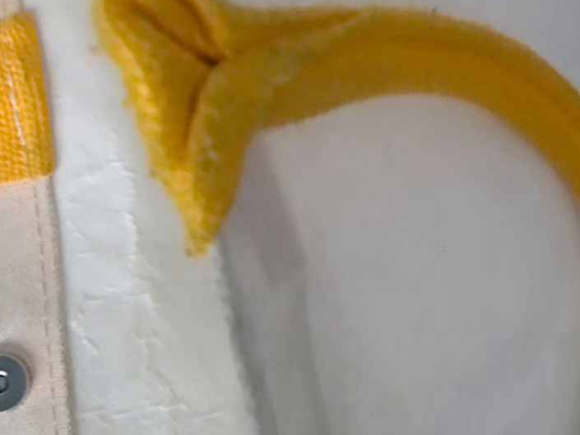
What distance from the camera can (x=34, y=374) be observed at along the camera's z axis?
0.139 m

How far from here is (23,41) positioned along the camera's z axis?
12.5cm

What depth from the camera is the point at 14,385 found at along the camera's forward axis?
13.7 cm

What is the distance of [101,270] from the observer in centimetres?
14.4

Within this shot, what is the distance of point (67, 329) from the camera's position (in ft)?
0.469
